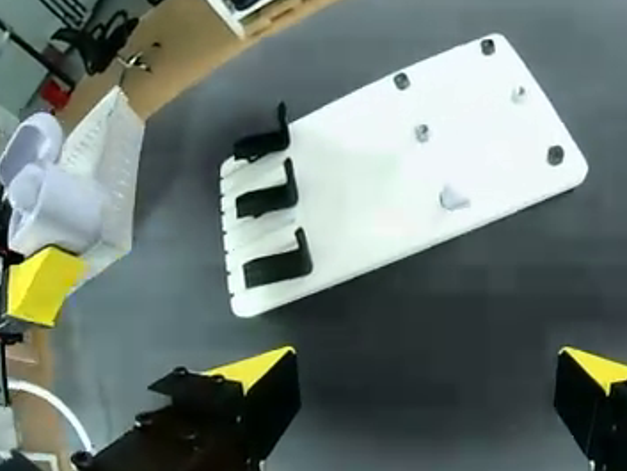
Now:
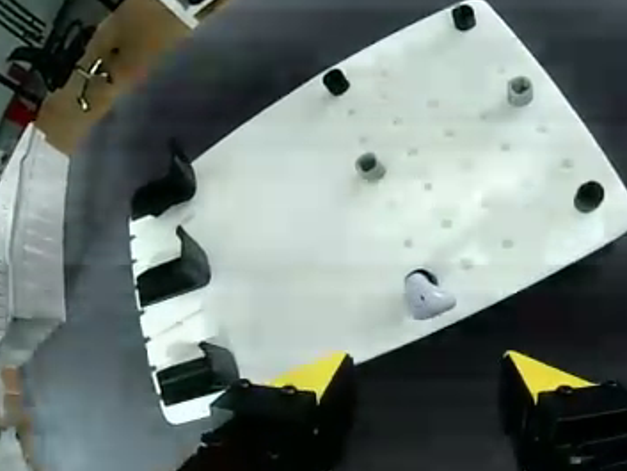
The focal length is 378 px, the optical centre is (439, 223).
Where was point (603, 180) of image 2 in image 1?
[565, 146]
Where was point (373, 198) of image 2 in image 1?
[424, 150]
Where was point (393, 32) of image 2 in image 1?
[439, 53]
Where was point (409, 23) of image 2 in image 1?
[450, 48]
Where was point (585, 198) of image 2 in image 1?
[553, 156]
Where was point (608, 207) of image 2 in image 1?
[568, 164]
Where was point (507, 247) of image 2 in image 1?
[504, 182]
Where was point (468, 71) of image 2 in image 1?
[487, 81]
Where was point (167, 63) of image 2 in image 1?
[255, 55]
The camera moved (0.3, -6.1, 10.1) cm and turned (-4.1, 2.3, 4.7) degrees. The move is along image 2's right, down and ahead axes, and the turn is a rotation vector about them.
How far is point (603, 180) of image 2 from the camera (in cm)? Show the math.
Same point in image 1: (565, 146)
Lens distortion: too large to triangulate
Depth: about 15.9 cm
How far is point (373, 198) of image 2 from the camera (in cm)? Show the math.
Same point in image 1: (424, 150)
Lens distortion: small
Without the rotation = (424, 150) rotated by (4.1, -2.3, -4.7) degrees = (401, 123)
Parallax in y = 123 - 198 = -75 px
Pixels from centre = 123 - 223 = -100 px
Depth = (focal length * move down - pixels from centre * move ahead) / parallax = (378 * (-6.1) - (-100) * 10.1) / (-75) = (-2305.8 - (-1010)) / (-75) = -1295.8 / (-75) = 17.3 cm
